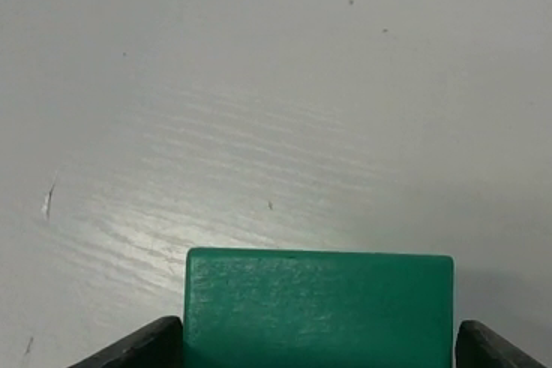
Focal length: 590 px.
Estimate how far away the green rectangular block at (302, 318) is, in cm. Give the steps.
Actual size ~ 5.9 cm
Opposite edges: (185, 314), (452, 325)
Size in the image = sqrt((452 - 185)**2 + (325 - 314)**2) = 267 px
Depth = focal length * actual size / size in the image = 590 * 5.9 / 267 = 13.0 cm
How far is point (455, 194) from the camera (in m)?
0.202
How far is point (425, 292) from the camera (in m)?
0.129
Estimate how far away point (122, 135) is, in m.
0.210
